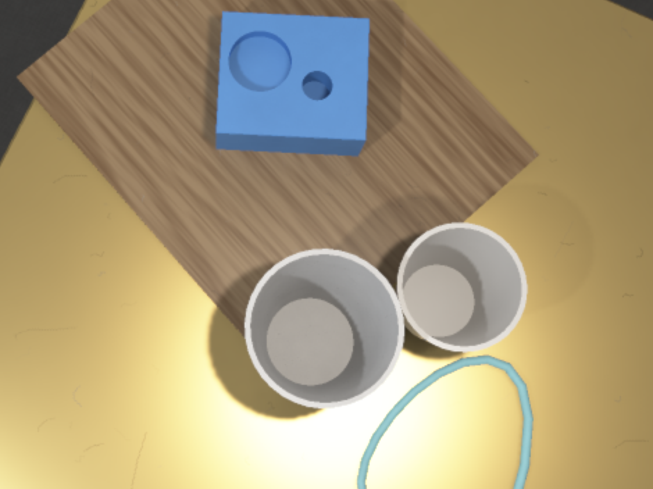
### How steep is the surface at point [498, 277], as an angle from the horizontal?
approx. 81°

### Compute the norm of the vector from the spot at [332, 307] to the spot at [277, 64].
approx. 15.7 cm

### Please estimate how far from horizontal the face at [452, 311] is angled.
approx. 0°

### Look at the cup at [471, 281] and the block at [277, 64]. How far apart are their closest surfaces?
approx. 7.3 cm

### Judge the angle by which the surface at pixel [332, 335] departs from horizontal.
approx. 0°

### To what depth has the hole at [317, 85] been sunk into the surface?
approx. 2.2 cm

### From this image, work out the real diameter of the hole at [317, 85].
approx. 1.9 cm

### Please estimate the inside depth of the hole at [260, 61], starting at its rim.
approx. 1.1 cm

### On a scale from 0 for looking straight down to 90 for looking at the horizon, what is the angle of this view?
approx. 10°

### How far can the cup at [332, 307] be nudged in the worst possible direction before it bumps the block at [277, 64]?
approx. 8.5 cm

